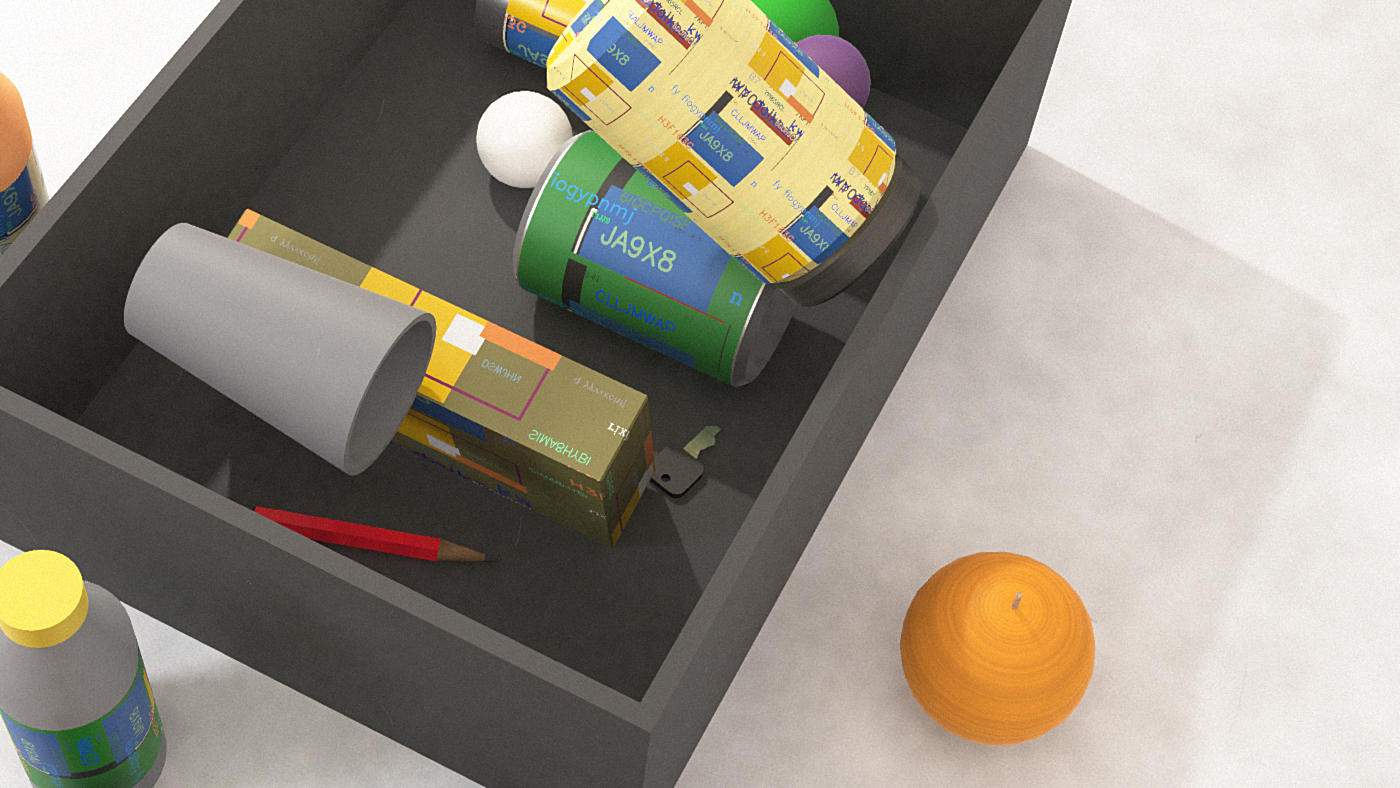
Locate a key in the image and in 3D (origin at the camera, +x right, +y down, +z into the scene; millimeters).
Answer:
(683, 463), at (-7, 29, 952)

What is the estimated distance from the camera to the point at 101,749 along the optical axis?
0.811 meters

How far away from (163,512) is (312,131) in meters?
0.275

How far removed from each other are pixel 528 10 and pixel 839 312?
0.195 m

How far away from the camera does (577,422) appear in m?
0.866

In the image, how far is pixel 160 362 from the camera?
964 millimetres

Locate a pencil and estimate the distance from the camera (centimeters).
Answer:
(371, 537), 91.6 centimeters

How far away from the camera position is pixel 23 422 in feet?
2.659

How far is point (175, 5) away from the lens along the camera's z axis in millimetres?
1074

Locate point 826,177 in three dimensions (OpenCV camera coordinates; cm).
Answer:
(4.8, -8.1, 85.6)

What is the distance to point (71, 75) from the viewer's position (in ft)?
3.434

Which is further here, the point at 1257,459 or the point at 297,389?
the point at 1257,459

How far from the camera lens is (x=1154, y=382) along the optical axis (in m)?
1.000

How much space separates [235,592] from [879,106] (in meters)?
0.401

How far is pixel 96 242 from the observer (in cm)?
89.4

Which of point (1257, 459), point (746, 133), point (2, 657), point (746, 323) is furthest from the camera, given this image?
point (1257, 459)

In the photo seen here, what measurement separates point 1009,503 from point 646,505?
0.504ft

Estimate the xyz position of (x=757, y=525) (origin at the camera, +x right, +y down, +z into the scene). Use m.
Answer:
(0.020, 0.047, 0.809)

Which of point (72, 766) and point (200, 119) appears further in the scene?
point (200, 119)
